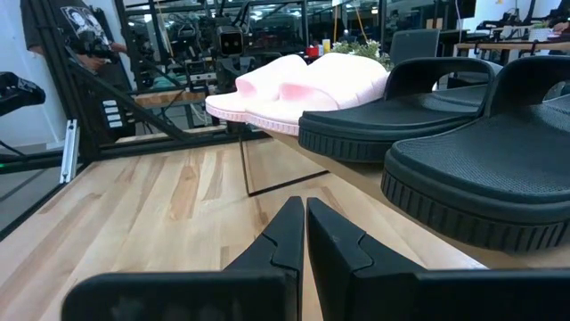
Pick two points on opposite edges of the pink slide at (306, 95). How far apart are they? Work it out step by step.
True size ~ 13.7 cm
Endpoints: (249, 121), (380, 64)
Size in pixels = sqrt((380 - 249)**2 + (121 - 64)**2) = 143 px
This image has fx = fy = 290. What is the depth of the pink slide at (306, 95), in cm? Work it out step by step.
Depth = focal length * true size / size in pixels = 290 * 13.7 / 143 = 27.8 cm
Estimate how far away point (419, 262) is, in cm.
31.2
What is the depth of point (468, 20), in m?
3.570
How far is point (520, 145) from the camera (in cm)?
14.3
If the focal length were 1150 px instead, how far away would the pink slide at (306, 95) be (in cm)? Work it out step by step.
Depth = focal length * true size / size in pixels = 1150 * 13.7 / 143 = 110.2 cm
